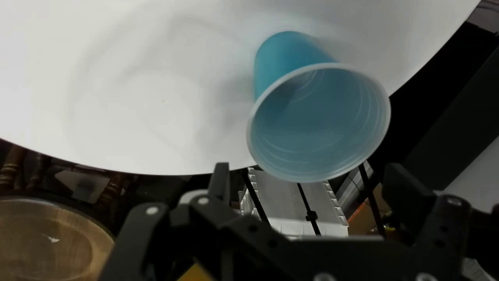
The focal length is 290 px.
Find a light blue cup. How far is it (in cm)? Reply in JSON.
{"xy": [317, 124], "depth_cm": 25.1}
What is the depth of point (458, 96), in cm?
65.1
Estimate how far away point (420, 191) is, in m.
0.126
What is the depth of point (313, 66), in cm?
16.4
